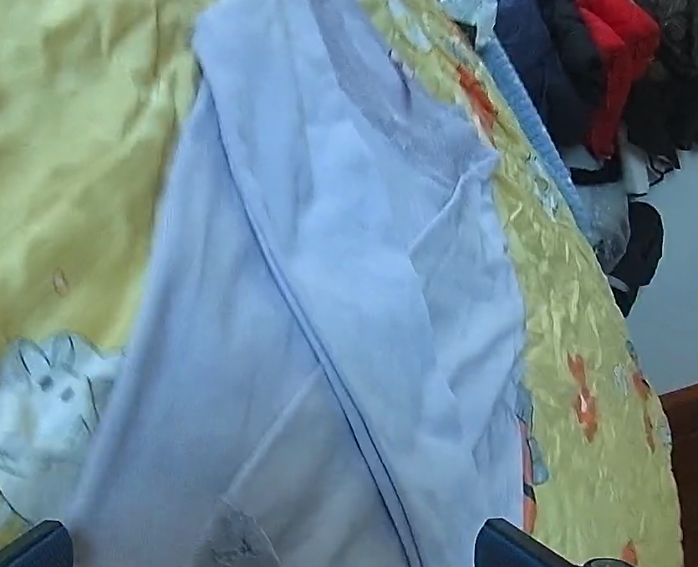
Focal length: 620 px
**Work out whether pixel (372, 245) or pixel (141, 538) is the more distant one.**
I'd go with pixel (372, 245).

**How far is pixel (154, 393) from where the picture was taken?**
It's 16.8 centimeters away.

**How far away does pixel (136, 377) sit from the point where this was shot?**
16.4 centimeters from the camera.

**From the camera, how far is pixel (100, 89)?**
It's about 19.6 centimeters away.

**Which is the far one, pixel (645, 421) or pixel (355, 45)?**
That's pixel (645, 421).

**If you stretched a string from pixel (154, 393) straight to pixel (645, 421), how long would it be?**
That's roughly 92.5 centimeters.

